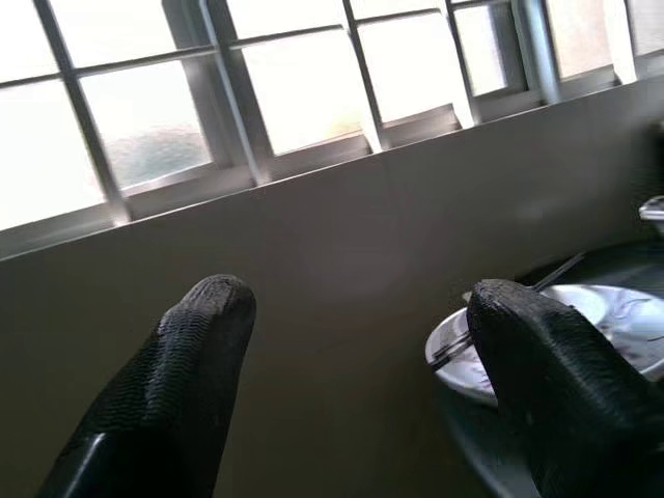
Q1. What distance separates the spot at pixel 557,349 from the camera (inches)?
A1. about 2.7 inches

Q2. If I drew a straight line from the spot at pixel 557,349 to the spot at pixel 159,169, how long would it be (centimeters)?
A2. about 63.5 centimeters

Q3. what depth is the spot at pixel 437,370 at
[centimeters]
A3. about 41.2 centimeters

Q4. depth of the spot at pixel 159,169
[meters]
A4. about 0.617 meters

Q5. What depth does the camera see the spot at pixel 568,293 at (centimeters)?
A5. about 48.1 centimeters

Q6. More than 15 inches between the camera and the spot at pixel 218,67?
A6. yes

